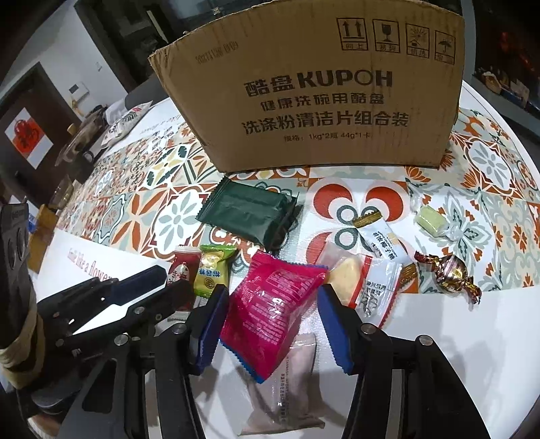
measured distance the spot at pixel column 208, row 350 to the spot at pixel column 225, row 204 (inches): 5.3
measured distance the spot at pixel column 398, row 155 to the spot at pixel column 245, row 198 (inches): 5.6
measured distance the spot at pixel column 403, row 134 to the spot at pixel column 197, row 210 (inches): 8.1
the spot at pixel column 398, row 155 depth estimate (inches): 5.9
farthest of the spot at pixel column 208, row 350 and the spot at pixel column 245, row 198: spot at pixel column 245, row 198
